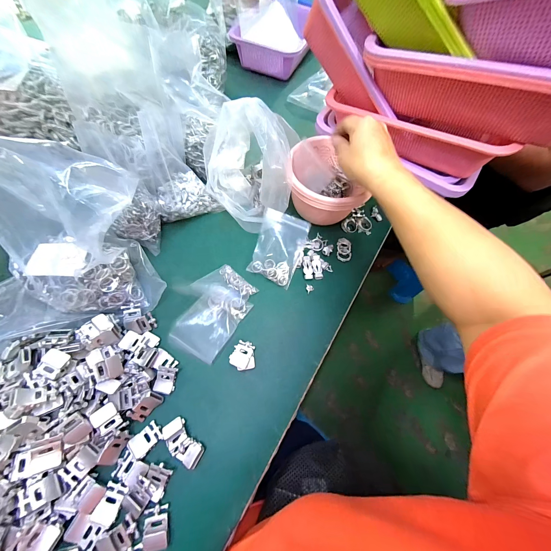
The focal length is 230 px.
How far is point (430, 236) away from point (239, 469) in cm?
35.1

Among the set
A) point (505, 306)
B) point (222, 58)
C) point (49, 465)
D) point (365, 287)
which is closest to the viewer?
point (505, 306)

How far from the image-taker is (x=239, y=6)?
61.7 cm

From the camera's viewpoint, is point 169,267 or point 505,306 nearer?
point 505,306

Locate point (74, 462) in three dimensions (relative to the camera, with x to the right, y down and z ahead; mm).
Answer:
(-231, 216, 270)

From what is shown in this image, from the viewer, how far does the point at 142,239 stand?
1.307 feet

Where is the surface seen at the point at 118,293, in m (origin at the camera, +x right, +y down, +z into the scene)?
(-0.234, 0.027, 0.349)

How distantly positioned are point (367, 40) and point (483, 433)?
466 mm

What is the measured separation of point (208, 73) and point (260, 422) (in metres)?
0.686

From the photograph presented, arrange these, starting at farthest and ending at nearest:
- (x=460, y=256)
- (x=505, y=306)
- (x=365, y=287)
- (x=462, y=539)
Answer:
(x=365, y=287) > (x=460, y=256) > (x=505, y=306) > (x=462, y=539)

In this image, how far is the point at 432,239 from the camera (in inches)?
9.38

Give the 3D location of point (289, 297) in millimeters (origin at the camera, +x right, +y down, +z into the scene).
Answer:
(23, 36, 387)

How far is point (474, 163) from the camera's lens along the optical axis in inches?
14.56

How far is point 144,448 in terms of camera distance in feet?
0.945

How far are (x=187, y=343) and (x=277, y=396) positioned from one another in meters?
0.149

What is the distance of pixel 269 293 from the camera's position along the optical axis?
0.387 m

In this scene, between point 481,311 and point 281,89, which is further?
point 281,89

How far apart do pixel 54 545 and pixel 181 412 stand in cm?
16.5

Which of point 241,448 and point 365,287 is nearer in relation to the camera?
point 241,448

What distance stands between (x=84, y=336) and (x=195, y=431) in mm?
193

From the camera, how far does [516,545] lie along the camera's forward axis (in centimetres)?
12.1

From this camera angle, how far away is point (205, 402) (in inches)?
12.51

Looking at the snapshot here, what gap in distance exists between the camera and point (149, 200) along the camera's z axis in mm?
399
